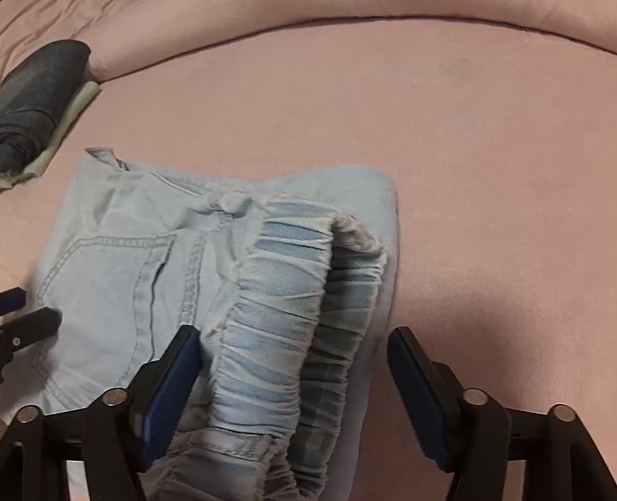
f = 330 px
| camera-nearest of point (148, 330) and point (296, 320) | Point (296, 320) |
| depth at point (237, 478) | 79 millimeters |
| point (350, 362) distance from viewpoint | 117 millimeters |
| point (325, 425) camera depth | 108 millimeters |
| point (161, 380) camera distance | 81 millimeters |
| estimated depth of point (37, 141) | 306 millimeters |
